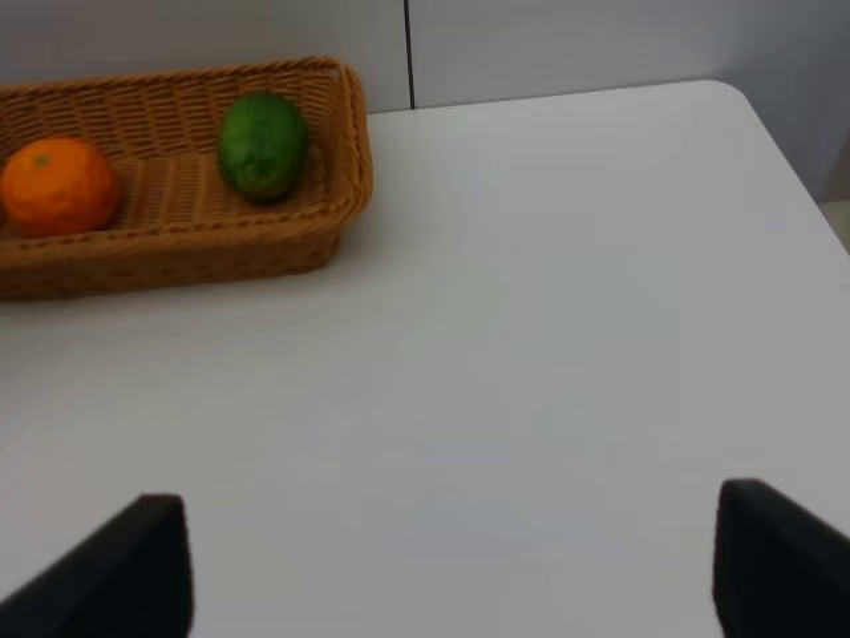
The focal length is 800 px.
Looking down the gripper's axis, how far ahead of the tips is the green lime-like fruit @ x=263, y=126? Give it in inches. The green lime-like fruit @ x=263, y=126 lies ahead of the gripper tips, along the gripper axis, by 15.7 inches.
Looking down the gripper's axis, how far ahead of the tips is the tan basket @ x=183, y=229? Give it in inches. The tan basket @ x=183, y=229 lies ahead of the gripper tips, along the gripper axis, by 13.2 inches.
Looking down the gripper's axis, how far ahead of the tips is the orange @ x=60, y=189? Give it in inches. The orange @ x=60, y=189 lies ahead of the gripper tips, along the gripper axis, by 14.8 inches.
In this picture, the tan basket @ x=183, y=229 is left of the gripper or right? Compared with the jaws, the tan basket @ x=183, y=229 is off to the left.
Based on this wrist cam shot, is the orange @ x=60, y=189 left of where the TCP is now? yes
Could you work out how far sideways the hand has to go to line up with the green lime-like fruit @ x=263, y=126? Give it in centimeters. To be in line with the green lime-like fruit @ x=263, y=126, the fingertips should slide 10.1 centimeters left.
